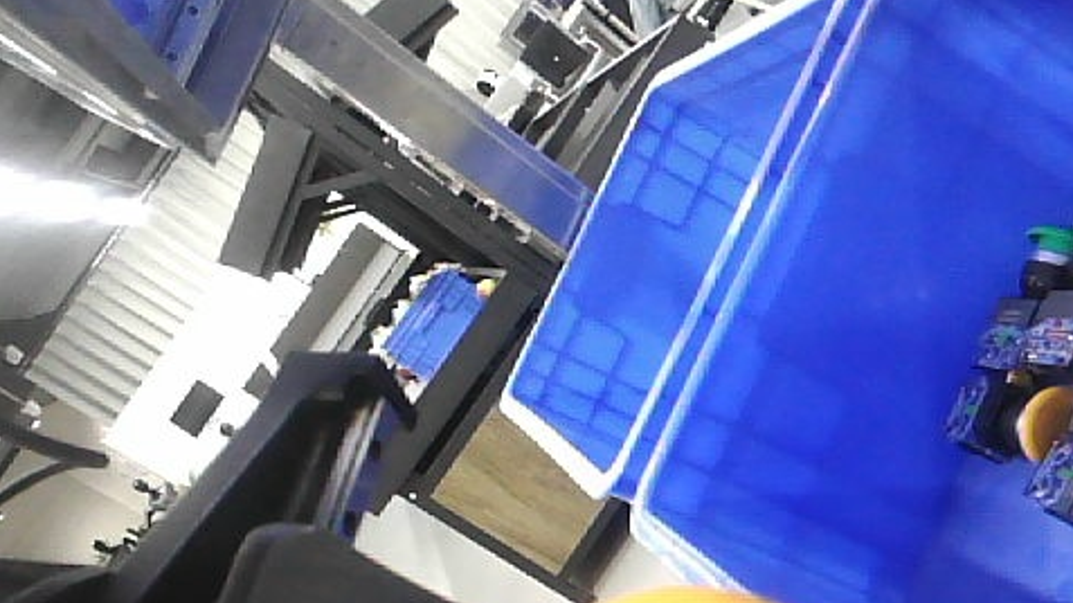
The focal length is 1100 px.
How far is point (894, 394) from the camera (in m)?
0.575
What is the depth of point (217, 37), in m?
0.859
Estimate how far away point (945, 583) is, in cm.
56.9
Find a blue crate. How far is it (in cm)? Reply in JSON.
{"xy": [691, 183], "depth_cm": 99.8}
